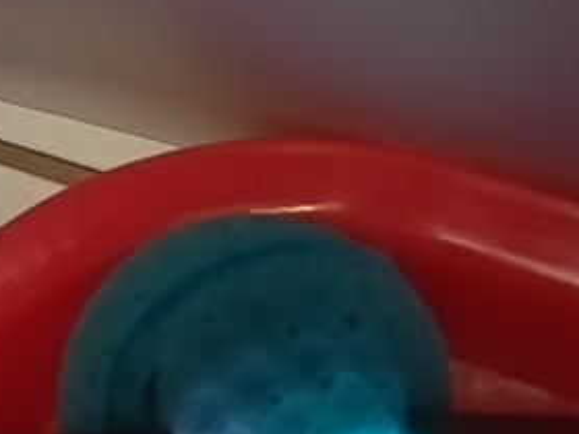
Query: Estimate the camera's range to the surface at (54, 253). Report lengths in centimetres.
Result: 7.8 cm
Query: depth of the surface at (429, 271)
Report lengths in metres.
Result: 0.073 m
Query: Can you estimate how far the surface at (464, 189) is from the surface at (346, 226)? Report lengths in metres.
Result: 0.013 m
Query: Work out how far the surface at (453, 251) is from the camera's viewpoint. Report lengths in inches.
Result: 2.8 in
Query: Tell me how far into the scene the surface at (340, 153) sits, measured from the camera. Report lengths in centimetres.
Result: 7.5 cm
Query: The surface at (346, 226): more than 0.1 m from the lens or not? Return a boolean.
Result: false
